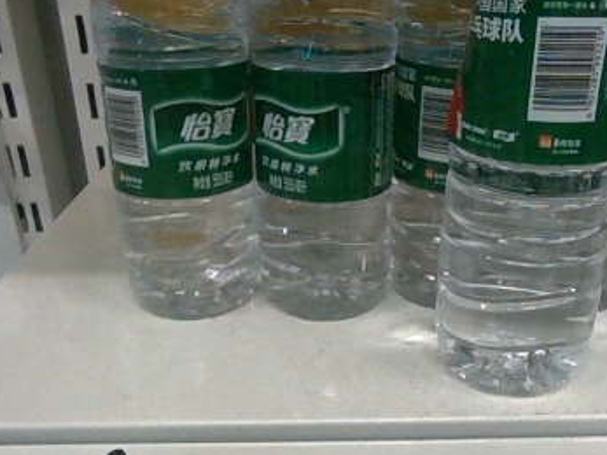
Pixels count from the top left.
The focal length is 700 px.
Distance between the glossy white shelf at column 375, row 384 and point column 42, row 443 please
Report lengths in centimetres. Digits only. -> 13.2
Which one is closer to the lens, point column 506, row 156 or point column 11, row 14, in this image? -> point column 506, row 156
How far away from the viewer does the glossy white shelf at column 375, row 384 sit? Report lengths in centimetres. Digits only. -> 28.2
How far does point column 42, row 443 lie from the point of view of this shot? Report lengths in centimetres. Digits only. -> 26.8
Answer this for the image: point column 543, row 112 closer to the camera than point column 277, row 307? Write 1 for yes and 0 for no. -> 1
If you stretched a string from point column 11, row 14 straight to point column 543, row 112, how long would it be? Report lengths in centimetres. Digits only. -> 46.1
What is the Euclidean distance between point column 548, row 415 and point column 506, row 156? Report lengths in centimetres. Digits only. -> 10.2
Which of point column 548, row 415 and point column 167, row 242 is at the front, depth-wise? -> point column 548, row 415
